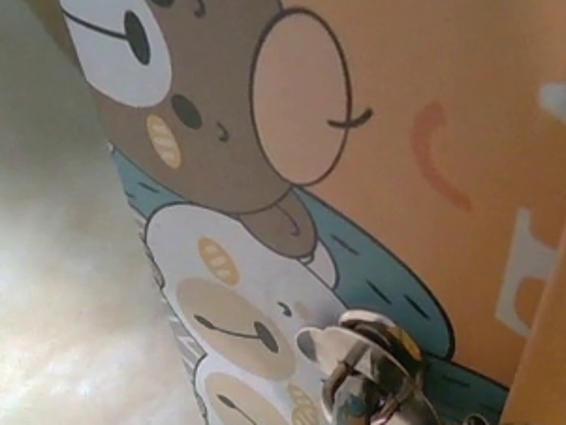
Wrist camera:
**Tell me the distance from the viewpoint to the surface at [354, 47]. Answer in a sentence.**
The camera is separated from the surface at [354, 47] by 6.4cm.

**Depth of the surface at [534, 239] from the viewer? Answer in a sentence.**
Along the camera's viewing axis, the surface at [534, 239] is 6.4cm out.

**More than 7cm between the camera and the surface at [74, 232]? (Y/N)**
Y.

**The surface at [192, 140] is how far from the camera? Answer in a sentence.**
The distance from the camera to the surface at [192, 140] comes out to 9.1cm.

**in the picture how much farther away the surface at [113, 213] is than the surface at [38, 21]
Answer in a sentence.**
With the surface at [38, 21] set to zero depth, the surface at [113, 213] sits at 3.0cm.

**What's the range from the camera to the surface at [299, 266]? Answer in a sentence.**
The surface at [299, 266] sits 9.3cm from the camera.

